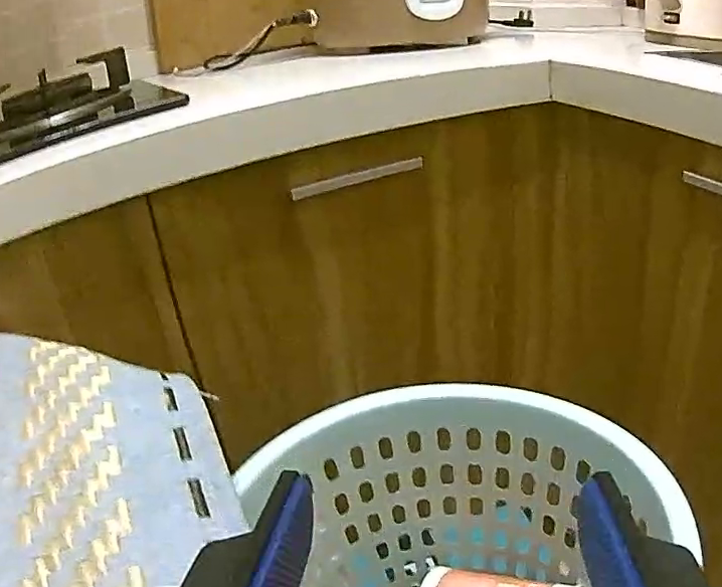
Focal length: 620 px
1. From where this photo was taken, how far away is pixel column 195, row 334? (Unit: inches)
Around 23.1 inches.
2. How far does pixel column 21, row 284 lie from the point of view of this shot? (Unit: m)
Close to 0.487 meters.
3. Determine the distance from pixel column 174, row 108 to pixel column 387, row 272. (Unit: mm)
That's roughly 283 millimeters.
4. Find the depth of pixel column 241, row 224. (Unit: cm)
I'd say 57.0 centimeters.
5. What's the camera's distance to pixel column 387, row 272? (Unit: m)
The depth is 0.667 meters.
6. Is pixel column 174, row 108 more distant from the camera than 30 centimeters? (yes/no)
Yes.
